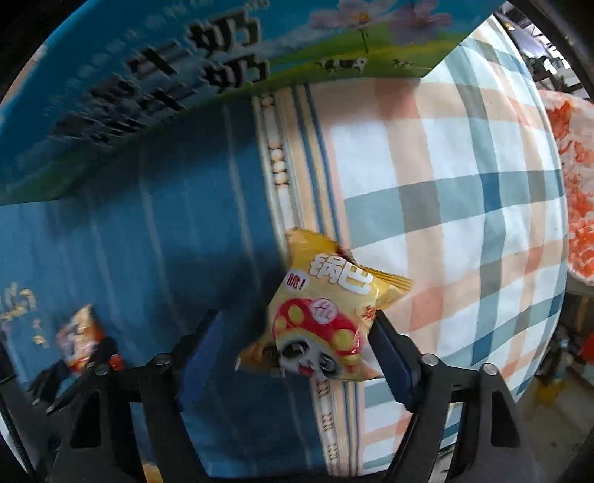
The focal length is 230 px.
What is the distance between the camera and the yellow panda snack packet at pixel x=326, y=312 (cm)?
10.1 cm
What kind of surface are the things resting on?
A patterned cloth, part blue and part checked
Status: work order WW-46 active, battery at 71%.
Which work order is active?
The active work order is WW-46.
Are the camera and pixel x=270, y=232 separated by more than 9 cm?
yes
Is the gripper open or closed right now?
The gripper is open, with its two fingers spread apart.
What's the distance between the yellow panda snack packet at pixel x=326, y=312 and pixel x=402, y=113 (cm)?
12.7 cm
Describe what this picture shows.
A black two-fingered gripper is over a yellow snack packet with a cartoon face on it, lying on a blue and checked cloth near a blue box with Chinese writing.
